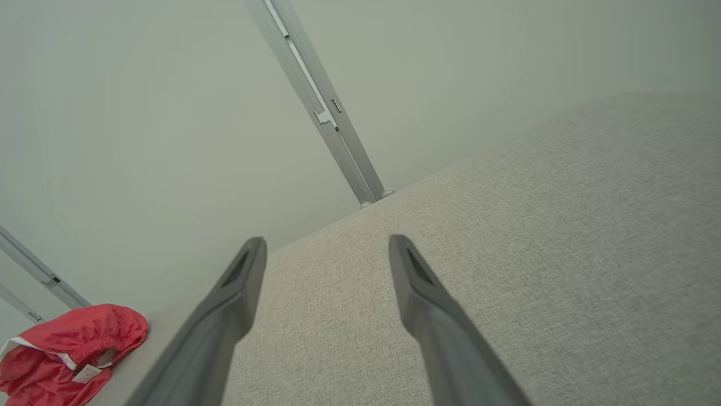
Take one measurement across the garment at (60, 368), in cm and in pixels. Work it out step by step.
Real size ≈ 13.9 cm
Edges: (33, 326), (84, 403)
Apparent size = √((84 - 33)² + (403 - 326)²) = 92 px
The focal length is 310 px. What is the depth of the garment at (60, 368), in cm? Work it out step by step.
Depth = focal length · real size / apparent size = 310 · 13.9 / 92 = 46.8 cm
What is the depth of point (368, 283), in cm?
32.8
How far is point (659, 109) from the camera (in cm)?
32.7
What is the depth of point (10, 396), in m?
0.45
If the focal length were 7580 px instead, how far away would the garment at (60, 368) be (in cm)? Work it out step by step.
Depth = focal length · real size / apparent size = 7580 · 13.9 / 92 = 1145.2 cm
